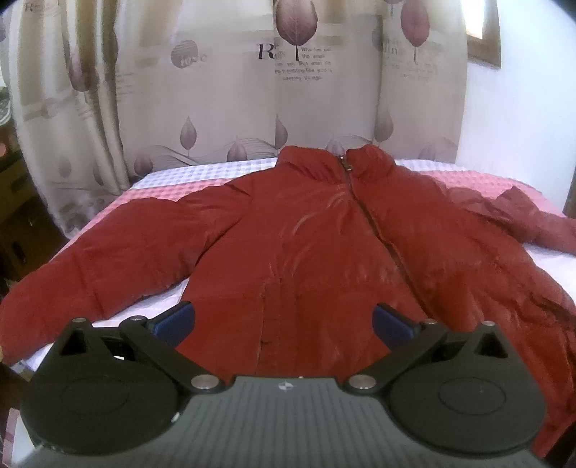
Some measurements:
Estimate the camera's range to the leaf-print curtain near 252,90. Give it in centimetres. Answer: 58.4
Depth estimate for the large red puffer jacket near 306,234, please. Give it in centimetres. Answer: 33.2
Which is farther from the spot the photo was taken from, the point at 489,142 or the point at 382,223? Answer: point at 489,142
